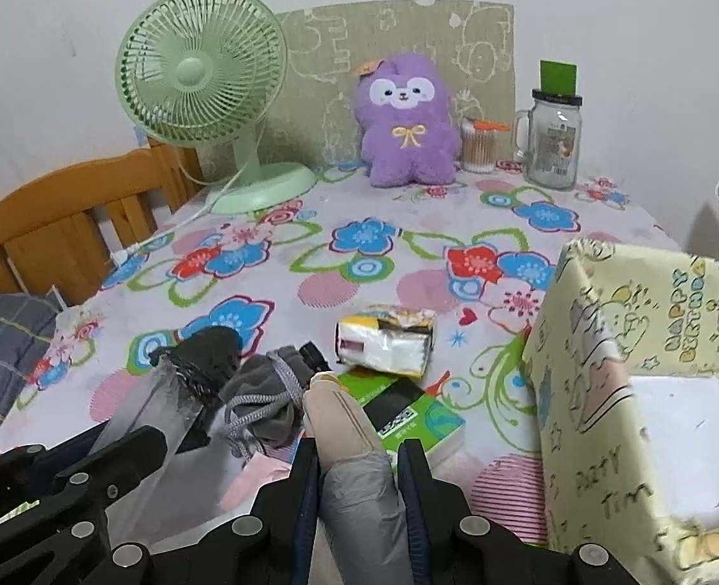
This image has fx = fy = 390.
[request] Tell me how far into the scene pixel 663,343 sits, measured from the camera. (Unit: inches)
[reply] Approx. 7.2 inches.
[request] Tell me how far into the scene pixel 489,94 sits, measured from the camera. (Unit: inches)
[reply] Approx. 22.1 inches.
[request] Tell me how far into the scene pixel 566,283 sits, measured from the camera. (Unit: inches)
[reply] Approx. 6.3 inches.
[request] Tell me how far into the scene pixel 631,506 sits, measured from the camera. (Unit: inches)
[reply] Approx. 3.0 inches.
